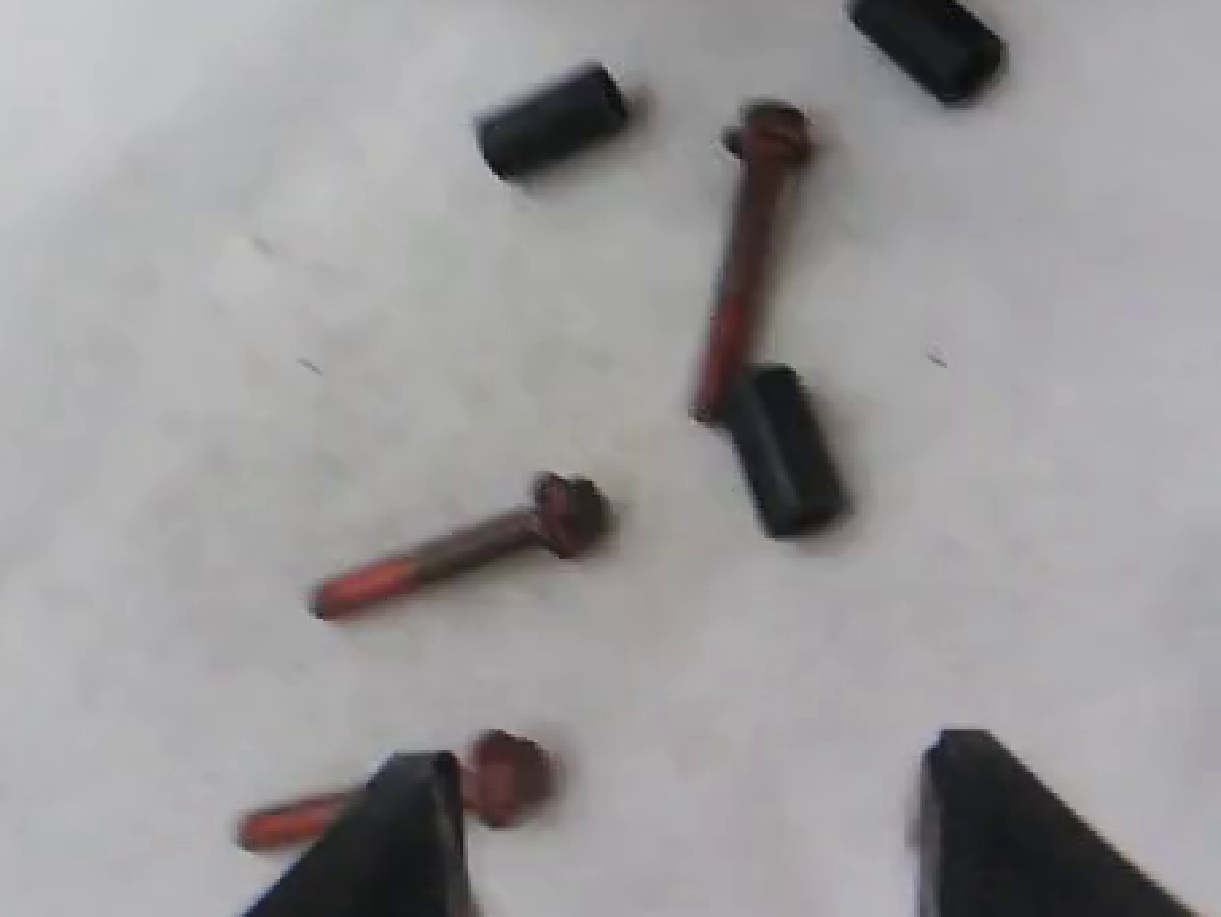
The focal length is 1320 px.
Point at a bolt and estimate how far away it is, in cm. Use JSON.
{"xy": [770, 138], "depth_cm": 29.5}
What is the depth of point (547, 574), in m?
0.295
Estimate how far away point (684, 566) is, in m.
0.285
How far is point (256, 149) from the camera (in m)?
0.373
